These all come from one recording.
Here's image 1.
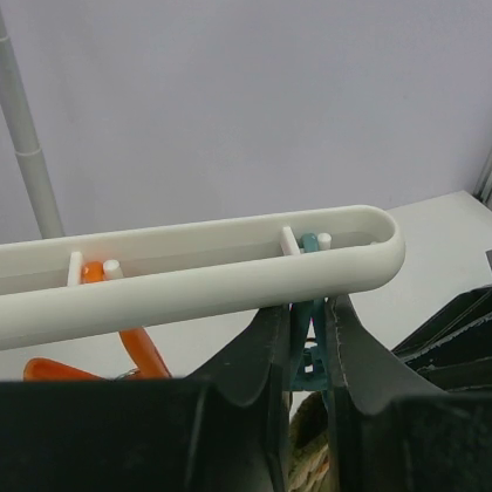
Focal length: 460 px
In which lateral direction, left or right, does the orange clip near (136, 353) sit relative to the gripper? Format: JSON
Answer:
{"answer": "left"}
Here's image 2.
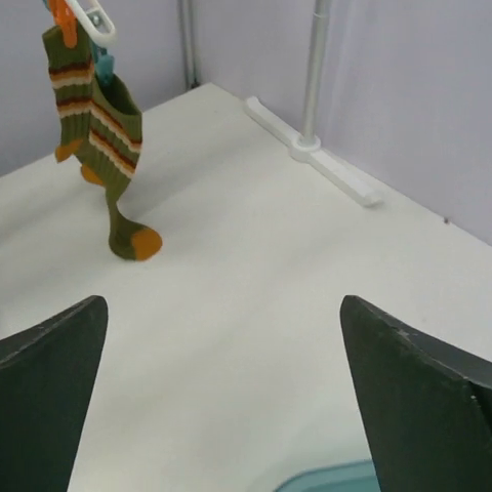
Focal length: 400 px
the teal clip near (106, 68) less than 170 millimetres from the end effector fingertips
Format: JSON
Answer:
{"answer": false}
